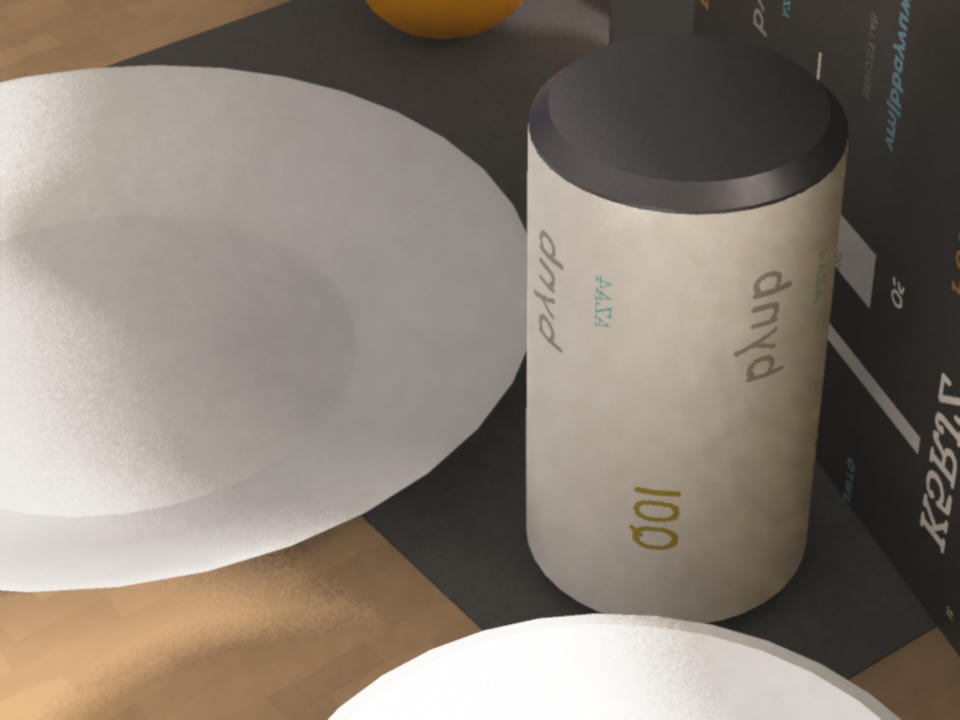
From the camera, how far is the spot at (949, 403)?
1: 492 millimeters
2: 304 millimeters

1

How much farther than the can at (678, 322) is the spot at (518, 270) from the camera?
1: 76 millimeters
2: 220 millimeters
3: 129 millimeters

3

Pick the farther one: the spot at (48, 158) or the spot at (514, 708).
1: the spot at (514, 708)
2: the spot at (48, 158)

2

